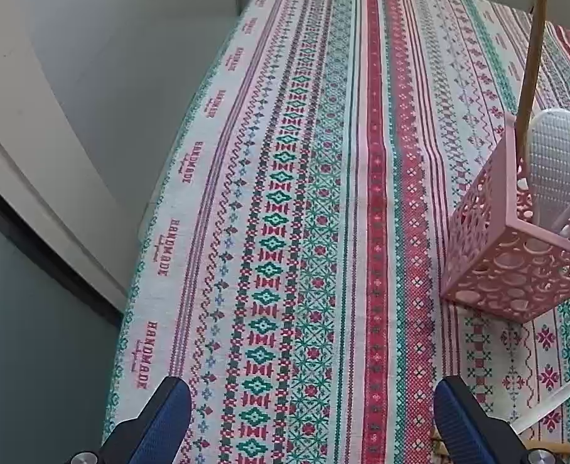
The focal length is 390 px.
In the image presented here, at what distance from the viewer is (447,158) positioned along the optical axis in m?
0.291

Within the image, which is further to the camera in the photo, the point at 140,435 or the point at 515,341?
the point at 515,341

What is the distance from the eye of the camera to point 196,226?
257 mm

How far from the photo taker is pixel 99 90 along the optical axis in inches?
17.47

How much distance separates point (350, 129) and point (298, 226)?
0.338ft

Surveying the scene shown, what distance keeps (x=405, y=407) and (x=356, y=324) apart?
0.059 meters

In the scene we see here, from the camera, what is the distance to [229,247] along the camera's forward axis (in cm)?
24.9

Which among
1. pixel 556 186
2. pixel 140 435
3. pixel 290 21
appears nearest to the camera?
pixel 140 435

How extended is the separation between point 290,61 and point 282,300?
248 mm

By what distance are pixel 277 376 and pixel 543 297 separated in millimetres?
164

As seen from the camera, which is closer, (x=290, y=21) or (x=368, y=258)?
(x=368, y=258)

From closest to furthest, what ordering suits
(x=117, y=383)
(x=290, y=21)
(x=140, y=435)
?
(x=140, y=435) < (x=117, y=383) < (x=290, y=21)

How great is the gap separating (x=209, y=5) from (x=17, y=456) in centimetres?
89.0

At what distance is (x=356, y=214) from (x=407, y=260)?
0.156 ft

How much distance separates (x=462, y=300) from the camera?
0.733ft

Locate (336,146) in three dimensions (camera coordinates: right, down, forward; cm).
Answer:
(3.9, -6.6, 28.9)

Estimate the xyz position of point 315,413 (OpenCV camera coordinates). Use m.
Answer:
(0.016, 0.101, 0.198)

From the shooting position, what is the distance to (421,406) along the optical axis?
198mm

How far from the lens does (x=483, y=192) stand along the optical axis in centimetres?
19.2

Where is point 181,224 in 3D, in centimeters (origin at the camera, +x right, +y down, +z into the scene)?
(-7.1, -0.6, 25.7)

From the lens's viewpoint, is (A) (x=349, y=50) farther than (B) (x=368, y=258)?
Yes

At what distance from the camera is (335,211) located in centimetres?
26.3

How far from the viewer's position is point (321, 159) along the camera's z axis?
28.4 cm
